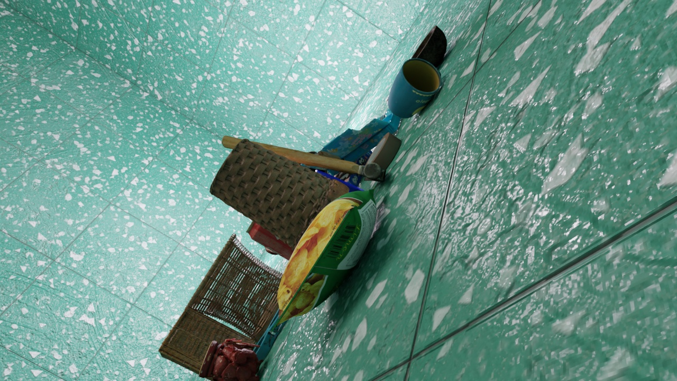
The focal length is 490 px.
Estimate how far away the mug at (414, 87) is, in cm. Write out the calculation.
Edge pixels: (429, 62), (398, 116)
Physical size: about 12.6 cm
Size in pixels = sqrt((429 - 398)^2 + (116 - 62)^2) = 62 px
Depth = focal length * physical size / size in pixels = 490 * 12.6 / 62 = 99.6 cm
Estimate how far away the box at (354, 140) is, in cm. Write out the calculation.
Edge pixels: (318, 153), (400, 119)
Physical size: about 21.5 cm
Size in pixels = sqrt((400 - 318)^2 + (153 - 119)^2) = 89 px
Depth = focal length * physical size / size in pixels = 490 * 21.5 / 89 = 118.4 cm
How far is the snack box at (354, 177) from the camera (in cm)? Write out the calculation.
Edge pixels: (335, 176), (372, 151)
Physical size: about 11.3 cm
Size in pixels = sqrt((372 - 335)^2 + (176 - 151)^2) = 45 px
Depth = focal length * physical size / size in pixels = 490 * 11.3 / 45 = 123.0 cm
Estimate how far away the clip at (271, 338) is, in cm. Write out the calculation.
Edge pixels: (279, 311), (255, 352)
Physical size: about 10.1 cm
Size in pixels = sqrt((279 - 255)^2 + (352 - 311)^2) = 48 px
Depth = focal length * physical size / size in pixels = 490 * 10.1 / 48 = 103.1 cm
